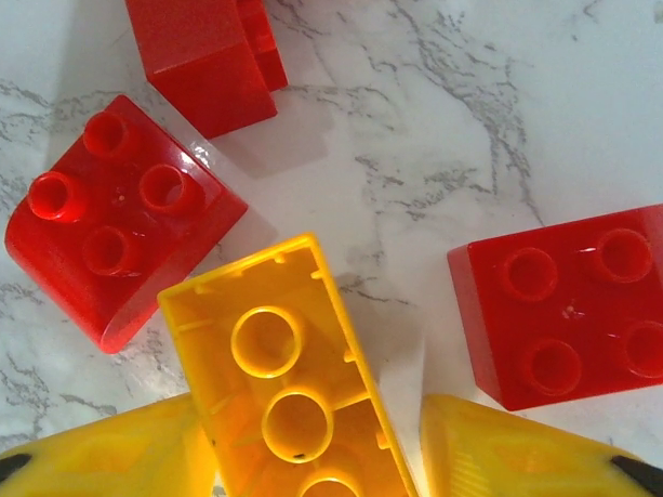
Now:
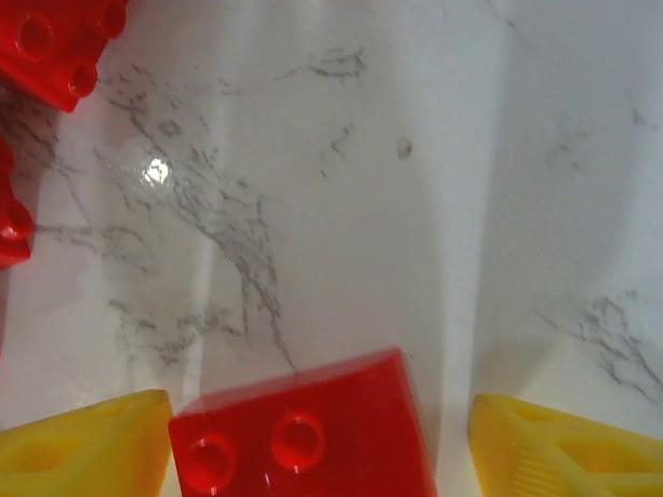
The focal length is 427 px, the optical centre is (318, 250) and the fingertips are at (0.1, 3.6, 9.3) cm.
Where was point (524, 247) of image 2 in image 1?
out of view
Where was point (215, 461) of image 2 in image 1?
[527, 277]
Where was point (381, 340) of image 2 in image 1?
[638, 200]
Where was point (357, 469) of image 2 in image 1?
out of view
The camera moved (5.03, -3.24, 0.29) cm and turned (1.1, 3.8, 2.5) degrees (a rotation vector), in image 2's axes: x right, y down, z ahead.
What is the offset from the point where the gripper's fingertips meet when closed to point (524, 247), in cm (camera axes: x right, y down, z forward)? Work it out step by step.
In image 1: out of view, so can't triangulate
Depth by eye ≈ 9.8 cm
Right of the camera = (x - centre x) · depth / focal length = (524 - 318) · 9.8 / 427 = 4.7 cm
Down from the camera = (y - centre y) · depth / focal length = (247 - 250) · 9.8 / 427 = -0.1 cm
From the fingertips = (right, down, depth) - fingertips = (4.7, -0.1, 9.8) - (0.1, 3.6, 9.3) = (4.6, -3.7, 0.5) cm
Between the fingers? no
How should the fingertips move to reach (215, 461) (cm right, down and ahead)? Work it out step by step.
In image 1: (527, 277)
Lens distortion: small
With the camera's turn undone = (527, 277) rotated by (-1.1, -3.8, -2.5) degrees = (494, 276)
Disparity in x = 494 - 215 = 279 px
Pixels from centre = 494 - 318 = 176 px
Depth = (focal length · move right - pixels from centre · move ahead) / disparity = (427 · 5.03 - 176 · 0.29) / 279 = (2147.81 - 51.04) / 279 = 2096.77 / 279 = 7.5 cm
Right of the camera = (x - centre x) · depth / focal length = (215 - 318) · 7.5 / 427 = -1.8 cm
Down from the camera = (y - centre y) · depth / focal length = (461 - 250) · 7.5 / 427 = 3.7 cm
From the fingertips = (right, down, depth) - fingertips = (-1.8, 3.7, 7.5) - (0.1, 3.6, 9.3) = (-1.9, 0.1, -1.8) cm
Between the fingers? yes
